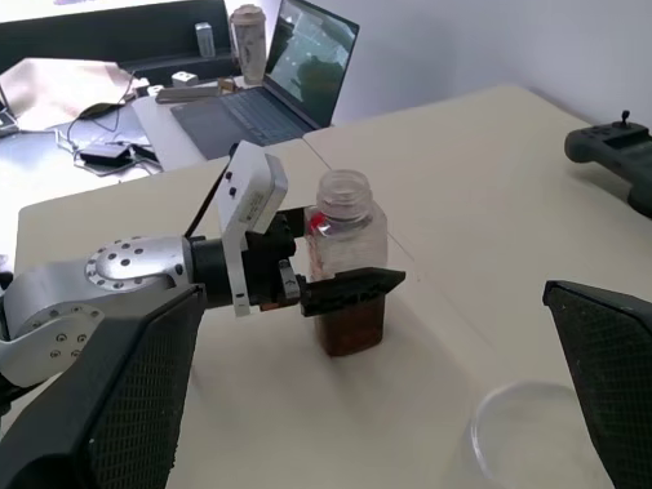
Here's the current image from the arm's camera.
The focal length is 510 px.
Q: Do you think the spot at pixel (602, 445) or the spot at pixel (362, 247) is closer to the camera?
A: The spot at pixel (602, 445).
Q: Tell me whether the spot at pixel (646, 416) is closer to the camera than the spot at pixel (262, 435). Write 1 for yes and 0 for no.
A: 1
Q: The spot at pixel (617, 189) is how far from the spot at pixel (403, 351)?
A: ~377 millimetres.
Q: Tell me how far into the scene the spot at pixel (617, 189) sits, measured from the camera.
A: ~615 millimetres.
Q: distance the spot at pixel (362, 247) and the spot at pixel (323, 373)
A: ~117 millimetres.
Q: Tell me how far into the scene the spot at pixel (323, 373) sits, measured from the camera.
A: ~419 millimetres.
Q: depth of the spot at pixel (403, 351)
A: ~434 millimetres.
